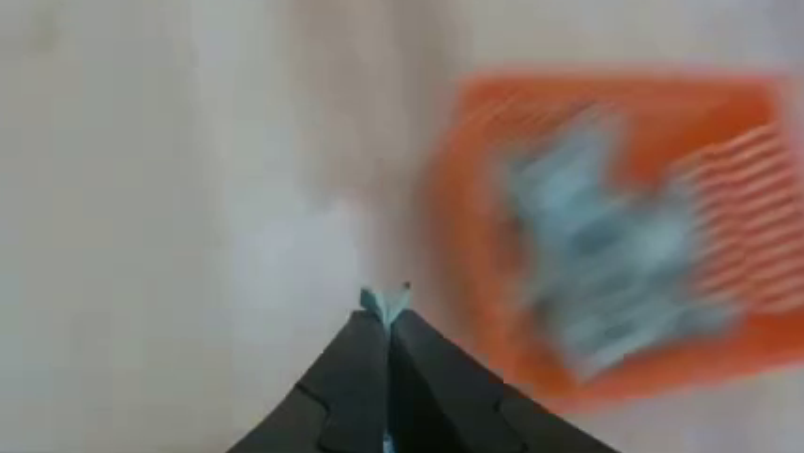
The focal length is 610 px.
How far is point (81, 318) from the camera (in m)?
0.21
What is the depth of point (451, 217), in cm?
24.9
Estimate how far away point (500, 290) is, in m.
0.20
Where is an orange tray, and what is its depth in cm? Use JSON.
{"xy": [705, 123], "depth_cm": 27.1}
